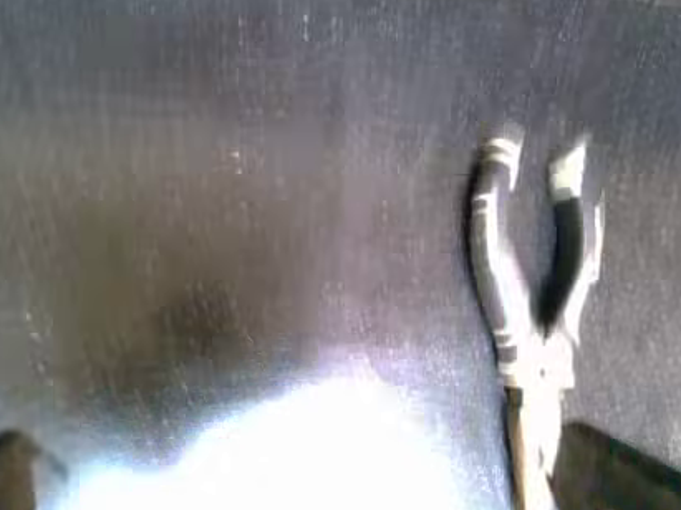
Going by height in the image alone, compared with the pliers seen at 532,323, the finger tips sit lower.
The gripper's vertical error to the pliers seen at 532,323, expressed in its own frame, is 2.2 in down.
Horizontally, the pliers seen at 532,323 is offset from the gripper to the right.
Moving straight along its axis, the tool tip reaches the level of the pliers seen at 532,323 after 5.4 in.
